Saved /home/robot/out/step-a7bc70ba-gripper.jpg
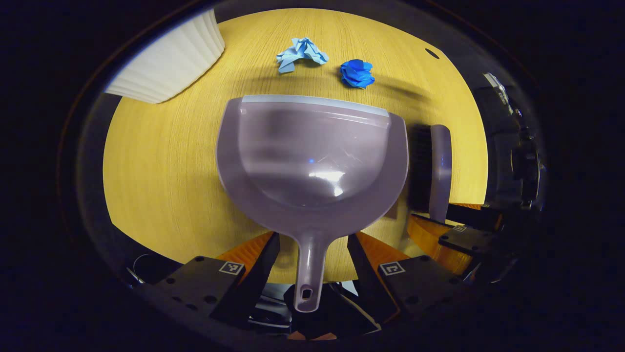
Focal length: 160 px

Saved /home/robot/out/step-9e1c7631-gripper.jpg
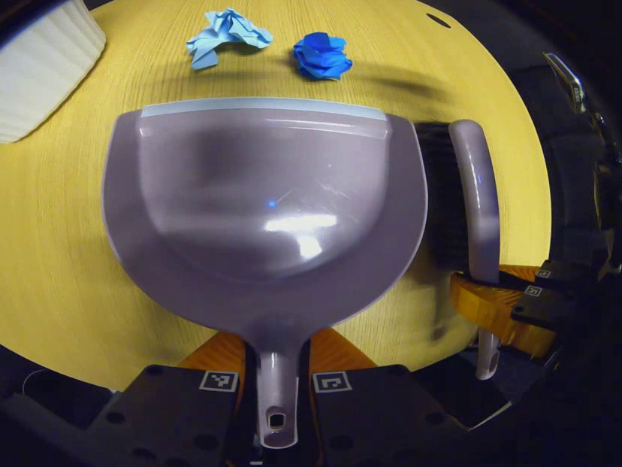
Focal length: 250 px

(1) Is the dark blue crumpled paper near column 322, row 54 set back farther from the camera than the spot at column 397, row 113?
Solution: No
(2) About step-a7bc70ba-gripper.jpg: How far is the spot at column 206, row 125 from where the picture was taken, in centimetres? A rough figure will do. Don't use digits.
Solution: Seventeen centimetres
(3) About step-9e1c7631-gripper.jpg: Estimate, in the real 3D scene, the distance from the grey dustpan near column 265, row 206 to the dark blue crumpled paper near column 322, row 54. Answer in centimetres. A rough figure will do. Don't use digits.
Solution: Fourteen centimetres
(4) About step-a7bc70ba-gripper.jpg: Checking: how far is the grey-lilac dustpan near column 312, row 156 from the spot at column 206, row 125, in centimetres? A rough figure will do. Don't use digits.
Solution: Sixteen centimetres
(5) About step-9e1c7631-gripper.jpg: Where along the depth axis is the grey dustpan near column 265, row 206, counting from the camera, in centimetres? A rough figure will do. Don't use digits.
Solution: Sixteen centimetres
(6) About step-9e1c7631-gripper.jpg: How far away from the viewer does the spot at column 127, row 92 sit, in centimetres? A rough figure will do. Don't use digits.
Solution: Thirteen centimetres
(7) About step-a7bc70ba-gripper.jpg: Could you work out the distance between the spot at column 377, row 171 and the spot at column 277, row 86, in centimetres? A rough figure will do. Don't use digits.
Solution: Eighteen centimetres
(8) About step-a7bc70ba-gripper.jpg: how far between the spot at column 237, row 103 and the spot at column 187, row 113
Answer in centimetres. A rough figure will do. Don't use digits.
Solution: Eleven centimetres
